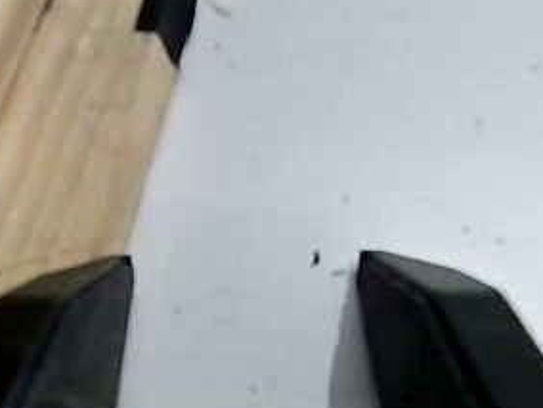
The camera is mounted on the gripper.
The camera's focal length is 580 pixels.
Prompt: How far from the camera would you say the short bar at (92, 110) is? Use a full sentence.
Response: Relative to the camera, the short bar at (92, 110) sits at a depth of 11 centimeters.

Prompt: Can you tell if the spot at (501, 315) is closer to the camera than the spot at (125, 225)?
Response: Yes.

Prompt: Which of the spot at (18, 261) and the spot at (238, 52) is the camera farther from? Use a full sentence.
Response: Of the spot at (18, 261) and the spot at (238, 52), the more distant from the viewpoint is the spot at (238, 52).

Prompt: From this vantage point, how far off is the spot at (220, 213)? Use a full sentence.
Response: In camera coordinates, the spot at (220, 213) has a depth of 11 centimeters.

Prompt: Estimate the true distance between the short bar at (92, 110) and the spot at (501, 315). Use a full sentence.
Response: A straight line from the short bar at (92, 110) to the spot at (501, 315) would be 8 centimeters long.

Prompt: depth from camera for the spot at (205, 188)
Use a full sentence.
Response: The camera sees the spot at (205, 188) at a depth of 11 centimeters.

